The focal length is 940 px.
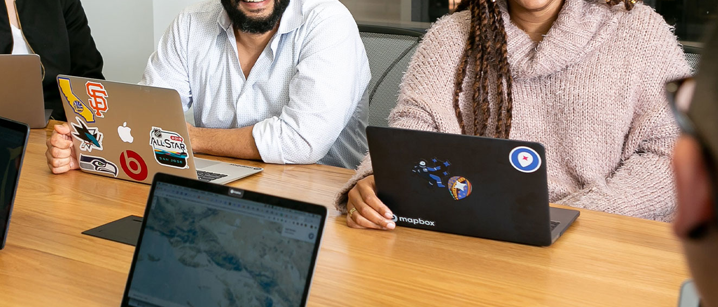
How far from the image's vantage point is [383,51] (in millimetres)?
2997

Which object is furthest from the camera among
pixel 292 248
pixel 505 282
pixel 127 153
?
pixel 127 153

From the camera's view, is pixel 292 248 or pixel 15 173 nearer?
pixel 292 248

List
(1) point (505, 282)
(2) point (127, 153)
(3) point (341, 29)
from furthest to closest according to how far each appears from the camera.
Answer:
(3) point (341, 29), (2) point (127, 153), (1) point (505, 282)

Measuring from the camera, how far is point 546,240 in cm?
166

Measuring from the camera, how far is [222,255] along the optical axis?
1.26 metres

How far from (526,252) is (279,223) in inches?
22.5

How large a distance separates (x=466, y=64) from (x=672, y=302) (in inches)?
40.4

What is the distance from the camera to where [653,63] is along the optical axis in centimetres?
220

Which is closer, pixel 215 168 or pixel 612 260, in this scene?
pixel 612 260

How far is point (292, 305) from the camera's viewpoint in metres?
1.20

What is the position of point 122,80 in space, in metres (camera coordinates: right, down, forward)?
(-1.04, -0.32, 4.07)

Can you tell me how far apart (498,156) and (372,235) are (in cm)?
28

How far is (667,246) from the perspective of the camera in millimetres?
1677

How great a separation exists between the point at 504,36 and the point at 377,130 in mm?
741

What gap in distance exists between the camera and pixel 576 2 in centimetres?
226

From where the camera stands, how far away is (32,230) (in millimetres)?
1760

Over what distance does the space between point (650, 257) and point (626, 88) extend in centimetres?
67

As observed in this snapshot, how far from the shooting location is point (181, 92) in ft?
9.11

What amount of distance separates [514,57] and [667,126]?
38cm

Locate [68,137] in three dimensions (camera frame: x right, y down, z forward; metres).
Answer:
(-0.69, -0.04, 2.19)

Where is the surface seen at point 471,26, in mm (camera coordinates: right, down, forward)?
(274, -313, 2368)

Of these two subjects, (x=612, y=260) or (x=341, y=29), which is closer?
(x=612, y=260)
